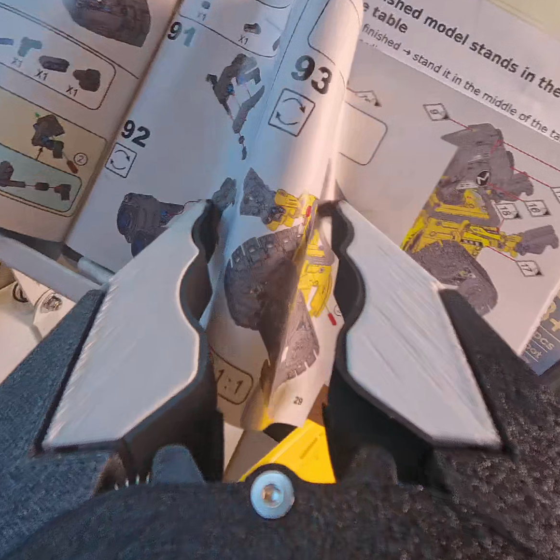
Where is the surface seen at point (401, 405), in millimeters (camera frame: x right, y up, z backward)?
(21, -21, -70)

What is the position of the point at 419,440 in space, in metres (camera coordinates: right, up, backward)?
(0.022, -0.025, -0.066)

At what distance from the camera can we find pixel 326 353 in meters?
0.15

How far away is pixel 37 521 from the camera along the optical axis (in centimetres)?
5.5

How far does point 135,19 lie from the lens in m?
0.14

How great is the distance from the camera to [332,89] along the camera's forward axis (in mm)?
118

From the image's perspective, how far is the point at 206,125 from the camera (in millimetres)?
145

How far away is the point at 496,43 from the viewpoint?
0.14 meters

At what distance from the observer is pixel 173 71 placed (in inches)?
5.63

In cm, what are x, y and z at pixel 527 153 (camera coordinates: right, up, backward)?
(9.3, 4.9, -14.3)

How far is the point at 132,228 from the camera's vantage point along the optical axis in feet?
0.50

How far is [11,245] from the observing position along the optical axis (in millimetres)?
148
